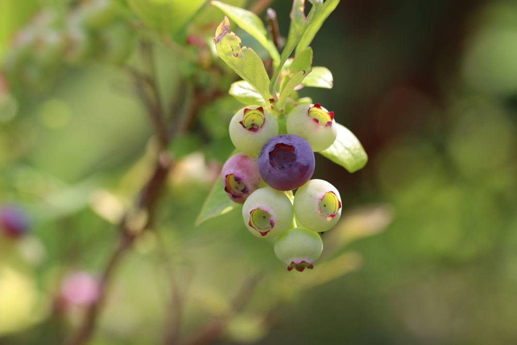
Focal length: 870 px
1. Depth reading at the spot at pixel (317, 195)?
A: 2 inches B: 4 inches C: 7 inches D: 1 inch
C
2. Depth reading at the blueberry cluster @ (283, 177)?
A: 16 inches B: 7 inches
B
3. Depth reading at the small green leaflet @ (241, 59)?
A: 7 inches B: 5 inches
A
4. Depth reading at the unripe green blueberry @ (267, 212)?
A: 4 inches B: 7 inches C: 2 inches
B
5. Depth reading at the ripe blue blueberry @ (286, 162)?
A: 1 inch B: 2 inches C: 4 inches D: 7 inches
D
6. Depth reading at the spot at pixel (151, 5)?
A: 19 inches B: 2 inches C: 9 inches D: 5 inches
C
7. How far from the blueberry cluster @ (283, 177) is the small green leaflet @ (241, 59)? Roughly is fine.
1 inch
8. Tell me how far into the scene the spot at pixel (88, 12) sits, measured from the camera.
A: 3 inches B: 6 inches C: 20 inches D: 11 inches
D
